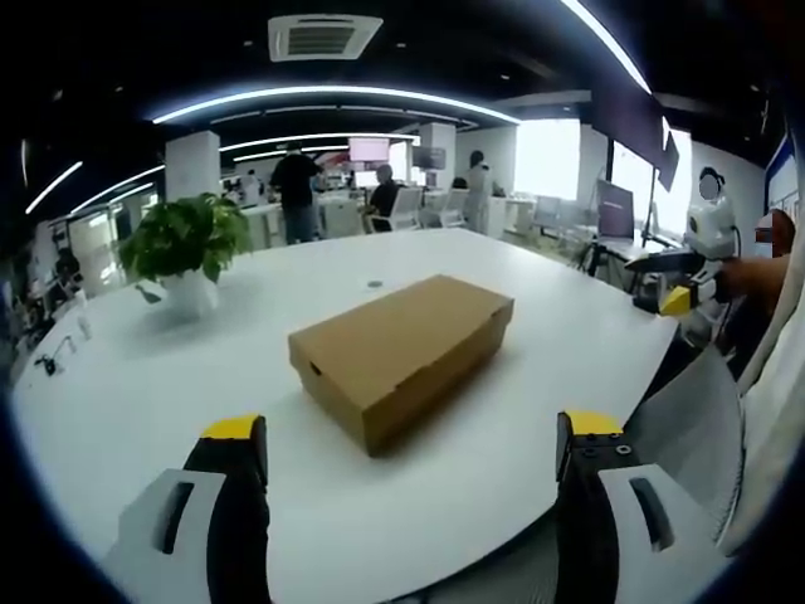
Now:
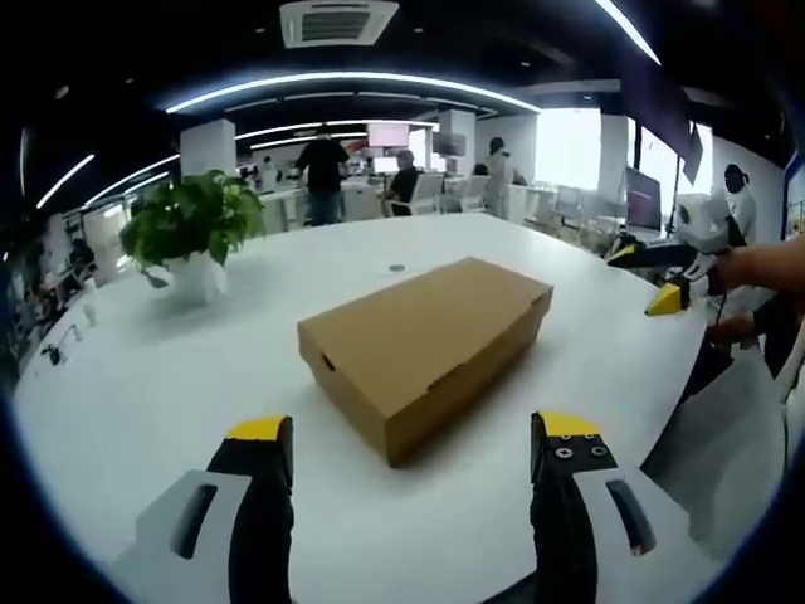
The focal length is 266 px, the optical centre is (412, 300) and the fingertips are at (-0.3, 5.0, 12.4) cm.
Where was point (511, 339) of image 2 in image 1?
[472, 346]
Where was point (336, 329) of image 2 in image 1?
[322, 340]
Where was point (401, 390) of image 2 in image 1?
[376, 388]
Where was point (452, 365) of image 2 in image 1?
[417, 368]
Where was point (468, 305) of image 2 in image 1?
[434, 318]
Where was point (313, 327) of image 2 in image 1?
[302, 339]
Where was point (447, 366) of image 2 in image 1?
[413, 369]
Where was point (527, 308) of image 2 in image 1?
[487, 320]
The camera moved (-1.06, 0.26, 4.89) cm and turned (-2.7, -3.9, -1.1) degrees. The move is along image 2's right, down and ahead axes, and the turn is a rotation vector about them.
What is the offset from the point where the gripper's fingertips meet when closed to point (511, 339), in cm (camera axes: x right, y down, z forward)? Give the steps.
In image 1: (472, 346)
Lens distortion: too large to triangulate
Estimated depth ~ 28.3 cm
Right of the camera ~ 11.1 cm
Down from the camera ~ 4.4 cm
From the fingertips = (right, down, depth) - fingertips = (11.1, 4.4, 28.3) - (-0.3, 5.0, 12.4) = (11.4, -0.6, 15.9) cm
If I closed now, would that point be between the fingertips? no
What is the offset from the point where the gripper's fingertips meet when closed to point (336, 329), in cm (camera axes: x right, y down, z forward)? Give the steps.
In image 1: (322, 340)
Lens distortion: small
Without the rotation = (322, 340) rotated by (2.7, 3.9, 1.1) degrees = (342, 325)
Shift in x = 342 - 336 = 6 px, too small to triangulate
Estimated depth ~ 25.3 cm
Right of the camera ~ -7.5 cm
Down from the camera ~ 2.8 cm
From the fingertips = (right, down, depth) - fingertips = (-7.5, 2.8, 25.3) - (-0.3, 5.0, 12.4) = (-7.2, -2.2, 12.9) cm
If I closed now, would that point be between the fingertips? no
